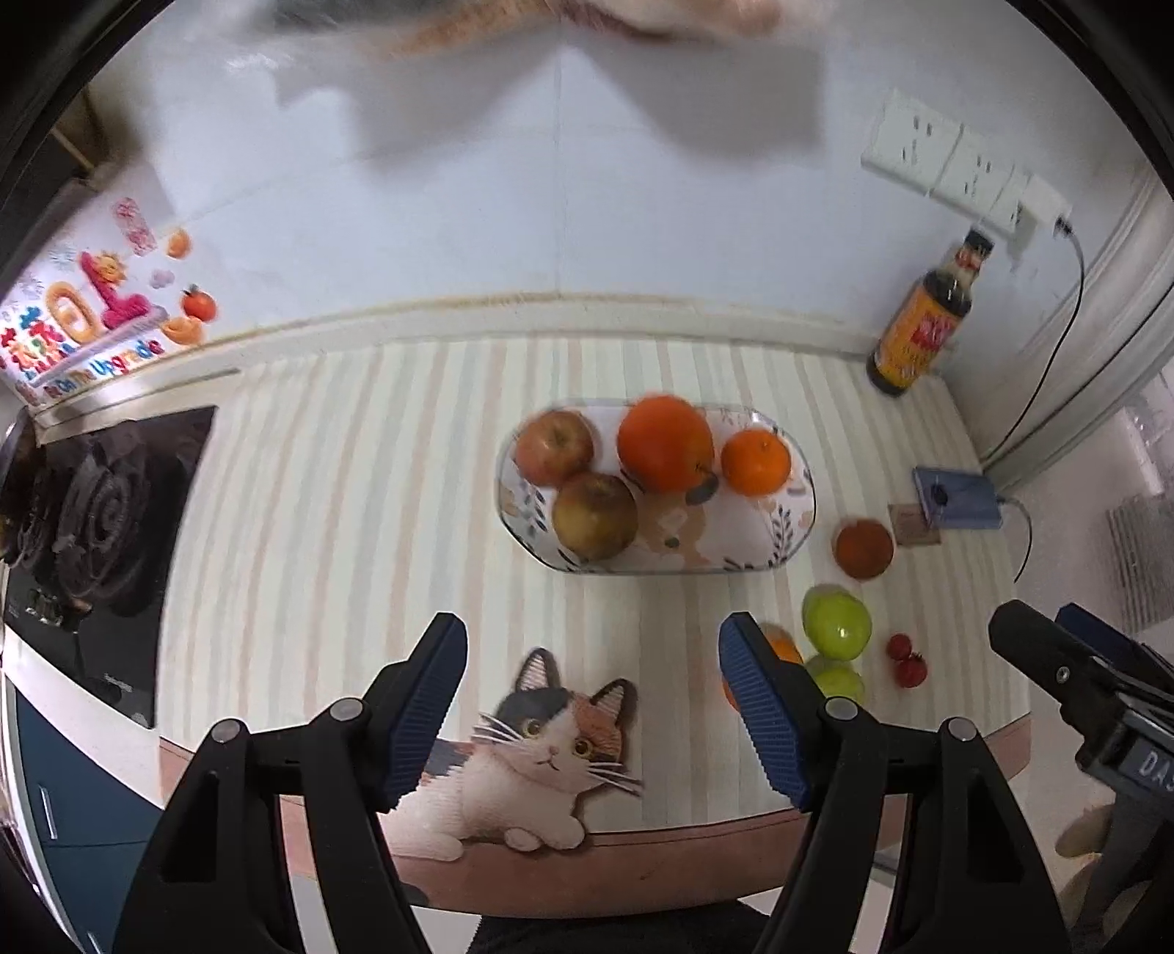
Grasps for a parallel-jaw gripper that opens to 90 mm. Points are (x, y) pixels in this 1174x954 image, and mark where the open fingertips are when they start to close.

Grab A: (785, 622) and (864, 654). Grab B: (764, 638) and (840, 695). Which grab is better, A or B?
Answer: A

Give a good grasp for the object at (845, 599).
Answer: [[792, 596], [862, 658]]

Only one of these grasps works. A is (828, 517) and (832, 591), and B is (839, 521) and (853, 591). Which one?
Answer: B

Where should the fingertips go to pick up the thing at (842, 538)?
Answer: [[839, 520], [875, 590]]

